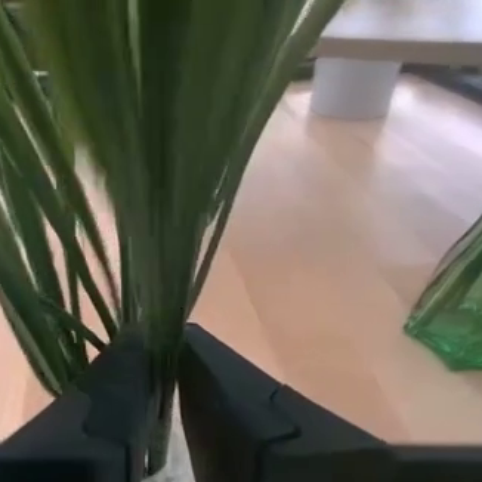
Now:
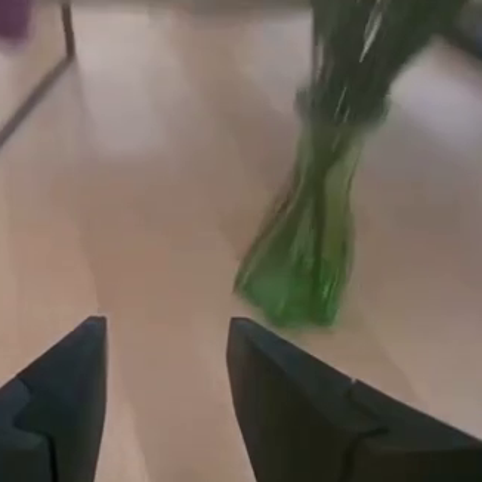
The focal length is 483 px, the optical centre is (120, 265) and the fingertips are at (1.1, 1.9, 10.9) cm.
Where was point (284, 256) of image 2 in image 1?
[469, 290]
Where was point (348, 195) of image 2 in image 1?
out of view
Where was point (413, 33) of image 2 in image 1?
out of view
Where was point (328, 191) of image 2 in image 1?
out of view
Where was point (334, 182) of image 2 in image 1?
out of view
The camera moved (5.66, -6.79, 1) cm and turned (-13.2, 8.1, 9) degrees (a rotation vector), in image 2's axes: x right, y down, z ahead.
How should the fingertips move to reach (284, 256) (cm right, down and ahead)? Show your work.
Same point in image 1: (469, 290)
Lens distortion: small
With the camera's turn undone = (469, 290) rotated by (13.2, -8.1, -9) degrees = (373, 134)
Shift in y = 134 - 256 = -122 px
Pixels from centre = 134 - 265 = -131 px
Depth = (focal length * move down - pixels from centre * move ahead) / shift = (483 * (-6.79) - (-131) * 1) / (-122) = (-3279.57 - (-131)) / (-122) = -3148.57 / (-122) = 25.8 cm
Right of the camera = (x - centre x) * depth / focal length = (284 - 120) * 25.8 / 483 = 8.8 cm
Down from the camera = (y - centre y) * depth / focal length = (256 - 265) * 25.8 / 483 = -0.5 cm
From the fingertips = (right, down, depth) - fingertips = (8.8, -0.5, 25.8) - (1.1, 1.9, 10.9) = (7.7, -2.4, 14.9) cm
Would closing now pinch that exact spot? no
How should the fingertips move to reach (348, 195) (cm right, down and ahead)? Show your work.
Same point in image 1: out of view, so can't triangulate
Estimated depth ~ 22.6 cm
Right of the camera = (x - centre x) * depth / focal length = (348 - 120) * 22.6 / 483 = 10.7 cm
Down from the camera = (y - centre y) * depth / focal length = (195 - 265) * 22.6 / 483 = -3.3 cm
From the fingertips = (right, down, depth) - fingertips = (10.7, -3.3, 22.6) - (1.1, 1.9, 10.9) = (9.6, -5.2, 11.7) cm
Would closing now pinch that exact spot? no
